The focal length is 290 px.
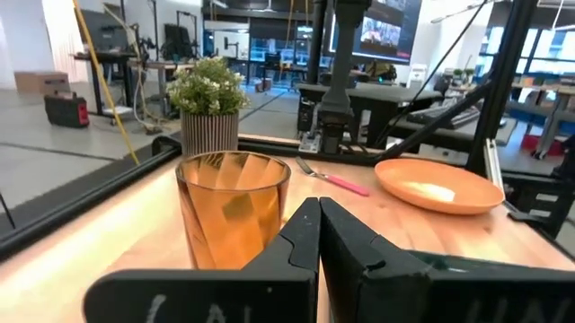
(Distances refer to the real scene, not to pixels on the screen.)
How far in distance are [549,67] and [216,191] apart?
587.1 centimetres

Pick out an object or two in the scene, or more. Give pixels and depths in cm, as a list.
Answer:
- cup (232, 218): 20.1 cm

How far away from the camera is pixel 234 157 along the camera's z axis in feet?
0.85

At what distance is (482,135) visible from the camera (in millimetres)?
682

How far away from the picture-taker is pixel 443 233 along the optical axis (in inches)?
18.16

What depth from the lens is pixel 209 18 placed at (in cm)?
504.3

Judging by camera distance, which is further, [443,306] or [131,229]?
[131,229]

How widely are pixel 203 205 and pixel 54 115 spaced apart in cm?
461.0

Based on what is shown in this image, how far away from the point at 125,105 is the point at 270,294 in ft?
16.80

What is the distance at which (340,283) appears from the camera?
0.07m

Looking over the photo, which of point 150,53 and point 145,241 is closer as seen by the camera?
point 145,241

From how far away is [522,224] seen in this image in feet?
1.69

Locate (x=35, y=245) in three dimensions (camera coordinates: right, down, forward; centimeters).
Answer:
(-31.6, 10.1, 35.7)

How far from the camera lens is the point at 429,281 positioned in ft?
0.12

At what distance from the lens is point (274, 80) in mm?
5291

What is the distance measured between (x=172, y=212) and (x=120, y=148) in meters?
3.20

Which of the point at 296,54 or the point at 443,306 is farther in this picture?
the point at 296,54

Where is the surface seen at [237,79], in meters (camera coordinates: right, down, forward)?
(-0.118, -0.192, 0.658)
